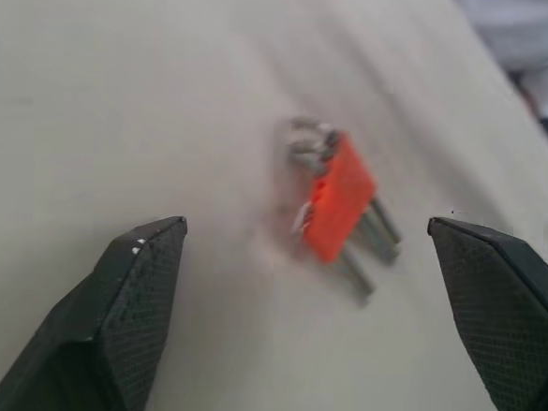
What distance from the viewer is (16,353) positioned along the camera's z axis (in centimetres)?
6.9

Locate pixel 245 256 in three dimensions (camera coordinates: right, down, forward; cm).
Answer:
(-0.9, 1.6, 11.6)

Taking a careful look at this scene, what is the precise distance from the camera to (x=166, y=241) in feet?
0.282

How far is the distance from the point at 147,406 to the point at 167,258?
0.032 m

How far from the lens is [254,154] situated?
0.441 feet

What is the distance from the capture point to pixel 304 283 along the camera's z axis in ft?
0.416

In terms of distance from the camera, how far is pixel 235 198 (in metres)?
0.121

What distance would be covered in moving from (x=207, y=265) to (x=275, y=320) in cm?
2.8

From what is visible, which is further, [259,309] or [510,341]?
[259,309]

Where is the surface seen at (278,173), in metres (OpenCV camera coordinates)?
(0.002, -0.012, 0.139)

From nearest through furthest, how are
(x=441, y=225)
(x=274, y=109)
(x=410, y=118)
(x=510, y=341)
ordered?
(x=510, y=341) < (x=441, y=225) < (x=274, y=109) < (x=410, y=118)

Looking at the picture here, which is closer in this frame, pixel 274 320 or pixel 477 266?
pixel 477 266

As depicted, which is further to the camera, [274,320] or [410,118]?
[410,118]

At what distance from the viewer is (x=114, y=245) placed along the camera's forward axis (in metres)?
0.072

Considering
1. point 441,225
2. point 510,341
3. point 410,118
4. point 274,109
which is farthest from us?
point 410,118

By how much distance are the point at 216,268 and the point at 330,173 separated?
55 millimetres

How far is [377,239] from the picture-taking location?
0.521 ft

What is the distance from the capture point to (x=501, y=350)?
6.9 centimetres

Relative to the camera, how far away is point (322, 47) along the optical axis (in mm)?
211

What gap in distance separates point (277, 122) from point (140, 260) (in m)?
0.095

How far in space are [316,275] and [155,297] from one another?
0.067 m

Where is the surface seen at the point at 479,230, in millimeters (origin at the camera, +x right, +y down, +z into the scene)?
(46, 6, 82)

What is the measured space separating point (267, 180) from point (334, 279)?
1.72 inches
